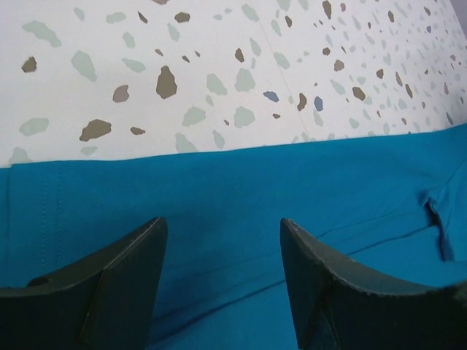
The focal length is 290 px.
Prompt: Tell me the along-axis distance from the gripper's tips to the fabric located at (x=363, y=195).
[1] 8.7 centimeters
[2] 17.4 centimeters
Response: [1]

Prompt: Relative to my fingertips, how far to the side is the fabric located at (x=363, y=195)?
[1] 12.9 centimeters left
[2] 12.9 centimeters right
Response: [2]

